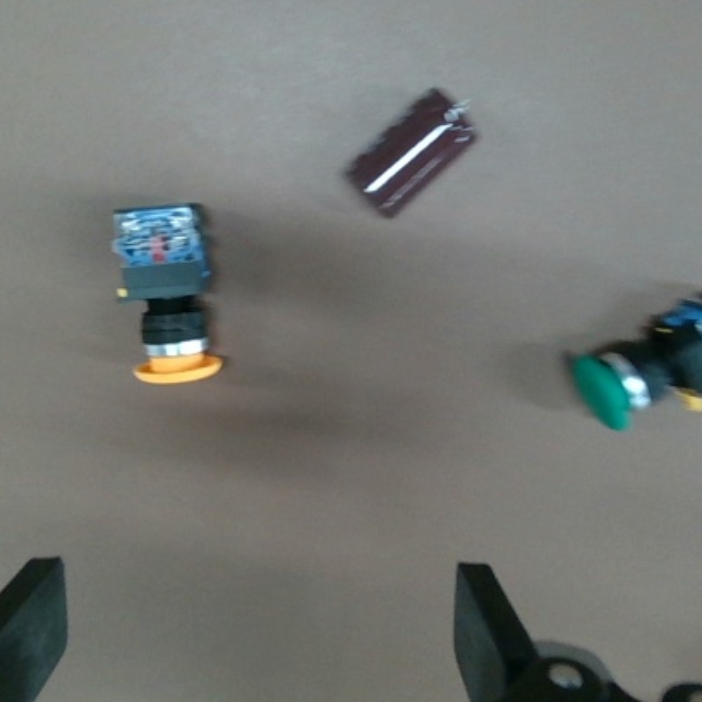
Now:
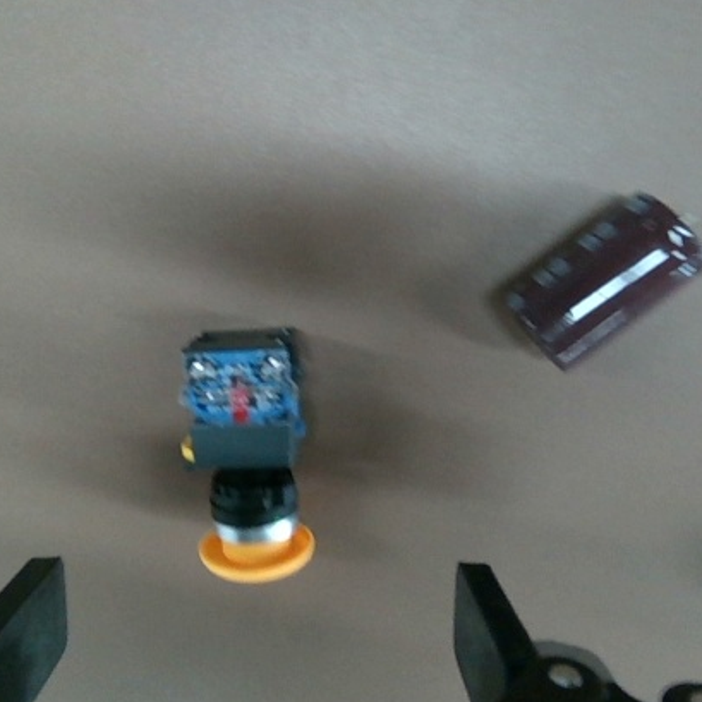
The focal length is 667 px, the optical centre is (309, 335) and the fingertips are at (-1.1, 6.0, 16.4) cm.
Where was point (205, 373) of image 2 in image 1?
[131, 228]
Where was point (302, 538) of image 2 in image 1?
[212, 358]
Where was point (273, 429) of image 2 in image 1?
[183, 266]
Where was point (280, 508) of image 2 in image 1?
[192, 331]
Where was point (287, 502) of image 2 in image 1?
[197, 325]
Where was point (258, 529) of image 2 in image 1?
[175, 345]
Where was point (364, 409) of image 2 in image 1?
[254, 263]
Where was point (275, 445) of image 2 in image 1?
[185, 278]
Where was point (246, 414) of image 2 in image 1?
[162, 255]
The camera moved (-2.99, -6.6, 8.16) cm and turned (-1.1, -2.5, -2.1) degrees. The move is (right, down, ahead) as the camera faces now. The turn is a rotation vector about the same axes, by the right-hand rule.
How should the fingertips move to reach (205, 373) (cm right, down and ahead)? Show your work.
Match in image 1: (131, 228)
Lens distortion: small
Corrected for the turn = (131, 228) rotated by (1.1, 2.5, 2.1) degrees = (166, 210)
Shift in y = 210 - 373 = -163 px
Pixels from centre = 210 - 335 = -125 px
Depth = (focal length * move down - pixels from centre * move ahead) / shift = (667 * (-6.6) - (-125) * 8.16) / (-163) = (-4402.2 - (-1020)) / (-163) = -3382.2 / (-163) = 20.7 cm
Right of the camera = (x - centre x) * depth / focal length = (205 - 309) * 20.7 / 667 = -3.2 cm
Down from the camera = (y - centre y) * depth / focal length = (373 - 335) * 20.7 / 667 = 1.2 cm
Offset = (right, down, depth) - fingertips = (-3.2, 1.2, 20.7) - (-1.1, 6.0, 16.4) = (-2.1, -4.8, 4.3) cm
Between the fingers? no
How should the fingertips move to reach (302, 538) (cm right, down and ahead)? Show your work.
Match in image 1: (212, 358)
Lens distortion: small
Corrected for the turn = (212, 358) rotated by (1.1, 2.5, 2.1) degrees = (241, 342)
Shift in y = 342 - 538 = -196 px
Pixels from centre = 342 - 335 = 7 px
Depth = (focal length * move down - pixels from centre * move ahead) / shift = (667 * (-6.6) - 7 * 8.16) / (-196) = (-4402.2 - 57.12) / (-196) = -4459.32 / (-196) = 22.8 cm
Right of the camera = (x - centre x) * depth / focal length = (302 - 309) * 22.8 / 667 = -0.2 cm
Down from the camera = (y - centre y) * depth / focal length = (538 - 335) * 22.8 / 667 = 6.9 cm
Offset = (right, down, depth) - fingertips = (-0.2, 6.9, 22.8) - (-1.1, 6.0, 16.4) = (0.9, 0.9, 6.4) cm
Between the fingers? no
